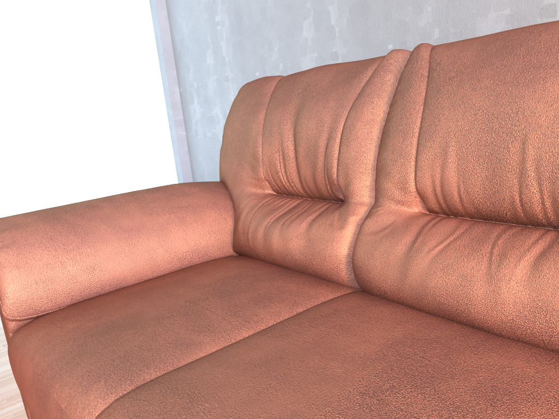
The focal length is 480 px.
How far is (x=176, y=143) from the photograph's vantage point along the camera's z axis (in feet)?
12.9

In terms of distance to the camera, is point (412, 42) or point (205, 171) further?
point (205, 171)

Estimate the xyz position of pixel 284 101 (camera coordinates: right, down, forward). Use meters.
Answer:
(0.01, -0.31, 1.38)

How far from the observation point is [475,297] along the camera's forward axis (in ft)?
2.63

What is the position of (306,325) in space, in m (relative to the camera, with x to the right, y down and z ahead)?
(0.05, 0.22, 0.92)

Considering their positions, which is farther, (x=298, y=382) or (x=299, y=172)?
(x=299, y=172)

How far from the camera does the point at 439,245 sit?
35.4 inches

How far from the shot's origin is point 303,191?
1.35 metres

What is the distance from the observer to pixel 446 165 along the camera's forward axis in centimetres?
93

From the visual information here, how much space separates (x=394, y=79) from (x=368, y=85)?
0.06m

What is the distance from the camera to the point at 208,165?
3790 mm

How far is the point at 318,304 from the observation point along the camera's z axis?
1027 millimetres

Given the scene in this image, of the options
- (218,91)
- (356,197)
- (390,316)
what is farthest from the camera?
(218,91)

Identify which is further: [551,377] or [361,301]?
[361,301]

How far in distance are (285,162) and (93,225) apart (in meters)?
0.55

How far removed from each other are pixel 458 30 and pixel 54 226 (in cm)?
166

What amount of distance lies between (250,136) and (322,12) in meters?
1.36

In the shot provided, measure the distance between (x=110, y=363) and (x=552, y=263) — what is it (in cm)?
75

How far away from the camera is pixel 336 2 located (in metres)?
2.42

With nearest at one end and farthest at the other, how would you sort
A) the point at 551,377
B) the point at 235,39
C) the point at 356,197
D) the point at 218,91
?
the point at 551,377, the point at 356,197, the point at 235,39, the point at 218,91

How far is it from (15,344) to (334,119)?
92 cm

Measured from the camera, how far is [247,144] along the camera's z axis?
1466 mm

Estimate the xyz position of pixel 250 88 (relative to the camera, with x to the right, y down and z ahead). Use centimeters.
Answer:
(-9, -39, 157)
